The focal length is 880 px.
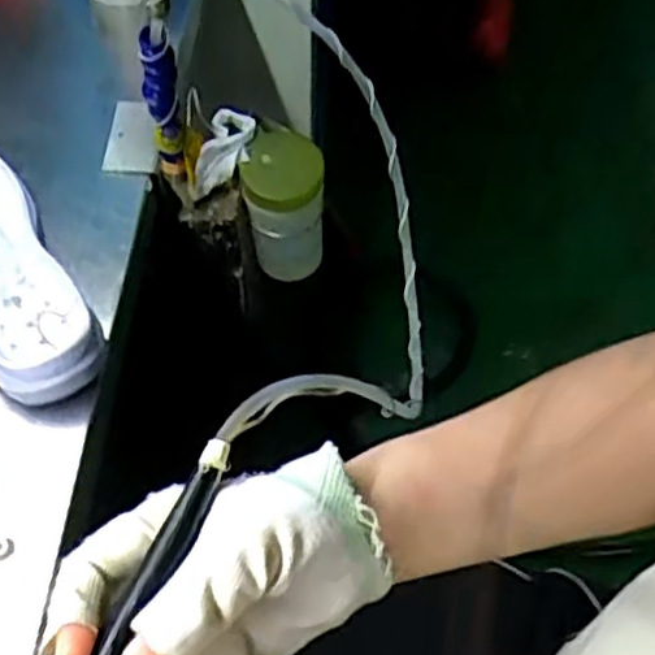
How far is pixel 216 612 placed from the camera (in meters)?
0.290

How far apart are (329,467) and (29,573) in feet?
0.998

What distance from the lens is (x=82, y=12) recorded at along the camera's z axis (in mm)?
880

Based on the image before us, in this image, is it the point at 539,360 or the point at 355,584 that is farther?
the point at 539,360

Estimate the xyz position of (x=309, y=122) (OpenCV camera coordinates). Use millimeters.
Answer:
(-25, -283, 1217)

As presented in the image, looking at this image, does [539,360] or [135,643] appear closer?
[135,643]

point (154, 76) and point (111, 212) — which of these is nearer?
point (154, 76)

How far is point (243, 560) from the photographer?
0.300m

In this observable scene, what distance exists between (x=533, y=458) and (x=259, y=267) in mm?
537

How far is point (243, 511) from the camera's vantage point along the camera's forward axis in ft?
1.045

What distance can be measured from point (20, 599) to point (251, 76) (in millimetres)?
919

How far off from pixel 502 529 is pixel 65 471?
1.071ft

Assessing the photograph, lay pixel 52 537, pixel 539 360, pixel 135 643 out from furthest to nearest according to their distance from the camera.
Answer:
pixel 539 360 > pixel 52 537 > pixel 135 643

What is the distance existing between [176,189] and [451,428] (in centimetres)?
45.7

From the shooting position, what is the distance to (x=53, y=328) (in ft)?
2.033

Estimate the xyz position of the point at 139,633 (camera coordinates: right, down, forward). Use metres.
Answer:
(-0.061, 0.100, 0.283)

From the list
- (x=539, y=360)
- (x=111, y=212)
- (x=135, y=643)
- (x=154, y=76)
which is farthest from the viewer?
(x=539, y=360)

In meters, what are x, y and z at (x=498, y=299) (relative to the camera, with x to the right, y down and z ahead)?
(0.287, -0.047, 1.506)

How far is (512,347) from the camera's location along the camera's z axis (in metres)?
1.519

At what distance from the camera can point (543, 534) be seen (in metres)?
0.390

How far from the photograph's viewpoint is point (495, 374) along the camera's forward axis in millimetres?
1520

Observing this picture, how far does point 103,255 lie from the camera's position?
2.321 ft

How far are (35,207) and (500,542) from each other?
0.491 meters
